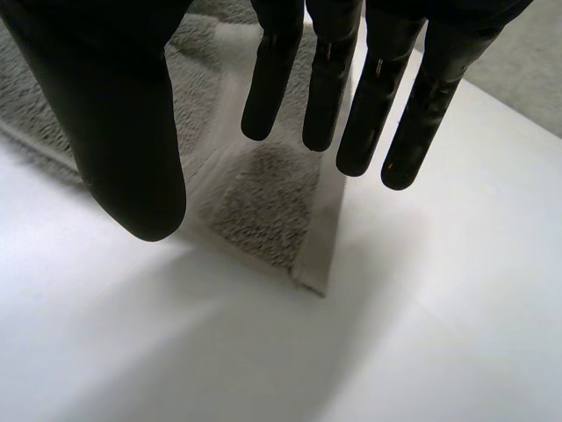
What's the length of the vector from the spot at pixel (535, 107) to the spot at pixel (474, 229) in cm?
31.4
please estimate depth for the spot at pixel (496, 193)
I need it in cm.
42.9
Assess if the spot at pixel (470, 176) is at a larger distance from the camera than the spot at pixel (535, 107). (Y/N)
N
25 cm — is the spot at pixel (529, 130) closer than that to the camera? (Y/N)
N
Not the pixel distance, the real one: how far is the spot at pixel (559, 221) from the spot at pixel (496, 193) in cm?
8.0
